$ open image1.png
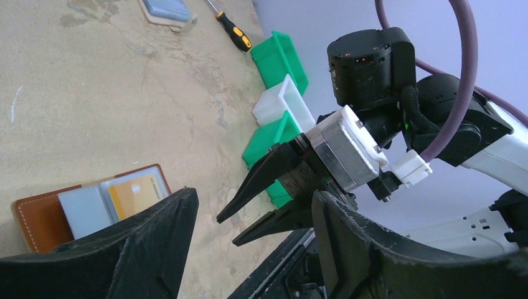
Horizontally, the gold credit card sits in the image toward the left.
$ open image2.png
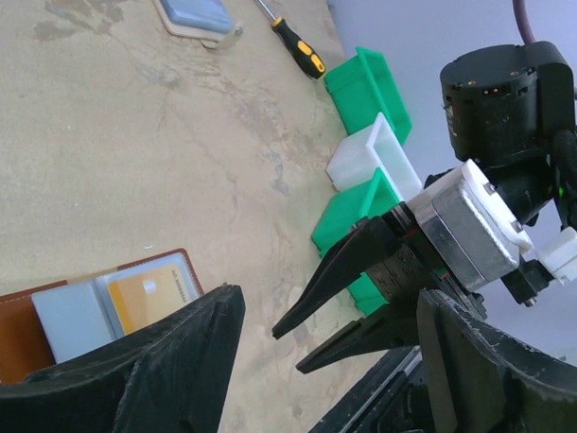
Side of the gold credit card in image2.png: left.
